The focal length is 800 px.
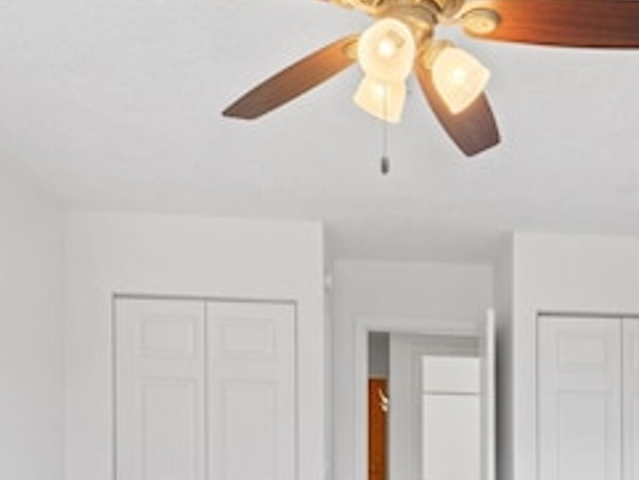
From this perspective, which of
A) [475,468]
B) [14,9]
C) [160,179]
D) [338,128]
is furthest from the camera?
[475,468]

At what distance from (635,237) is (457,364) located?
2.68 metres

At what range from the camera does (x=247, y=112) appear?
6.62ft

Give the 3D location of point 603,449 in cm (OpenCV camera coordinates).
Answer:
(147, 108, 389)

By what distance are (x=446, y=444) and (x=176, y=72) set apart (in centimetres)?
478

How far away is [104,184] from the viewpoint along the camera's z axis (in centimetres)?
377

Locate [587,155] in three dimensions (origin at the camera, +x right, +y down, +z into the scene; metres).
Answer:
(1.03, -0.32, 3.00)

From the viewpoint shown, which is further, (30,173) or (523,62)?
(30,173)

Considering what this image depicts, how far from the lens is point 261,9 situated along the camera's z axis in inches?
85.4

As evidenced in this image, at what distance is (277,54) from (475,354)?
14.0 feet

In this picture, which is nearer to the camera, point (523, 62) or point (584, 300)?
point (523, 62)

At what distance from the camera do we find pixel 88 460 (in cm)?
405

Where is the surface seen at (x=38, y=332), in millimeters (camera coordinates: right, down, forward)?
(-1232, 439, 3859)

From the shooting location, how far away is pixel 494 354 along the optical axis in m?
4.06

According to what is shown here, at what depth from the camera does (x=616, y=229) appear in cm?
396

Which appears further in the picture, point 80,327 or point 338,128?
point 80,327

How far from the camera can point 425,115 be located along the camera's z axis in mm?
2779

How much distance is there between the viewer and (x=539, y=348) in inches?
157

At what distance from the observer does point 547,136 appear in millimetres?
2850

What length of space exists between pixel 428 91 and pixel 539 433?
2.69 meters

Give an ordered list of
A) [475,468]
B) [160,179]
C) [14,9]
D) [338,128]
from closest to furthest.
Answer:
[14,9] < [338,128] < [160,179] < [475,468]

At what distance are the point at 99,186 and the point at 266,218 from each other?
0.80 m

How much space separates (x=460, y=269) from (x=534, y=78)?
2.60 metres
